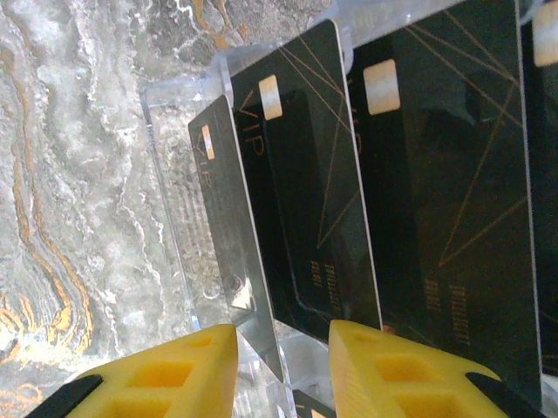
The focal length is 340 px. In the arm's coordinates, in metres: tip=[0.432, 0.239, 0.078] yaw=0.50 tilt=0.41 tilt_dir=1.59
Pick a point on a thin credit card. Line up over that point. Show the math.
Thin credit card: at (437, 91)
Where the gripper would land: (270, 309)
Error right in the image ≈ 0.029 m
Error up in the image ≈ 0.062 m
Image right, in the arm's axes = (cos(yaw), sin(yaw)) = (cos(0.50), sin(0.50)) = (0.878, 0.479)
Image up, in the arm's axes = (-sin(yaw), cos(yaw)) = (-0.479, 0.878)
Move = error right · image right + error up · image up = 0.029 · (0.878, 0.479) + 0.062 · (-0.479, 0.878) = (-0.004, 0.068) m
Goal = tip + move = (0.432, 0.239) + (-0.004, 0.068) = (0.428, 0.307) m
Distance to move = √((-0.004)² + 0.068²) = 0.068 m
Already lined up (within 0.02 m)? 0.068 ≥ 0.02, so no
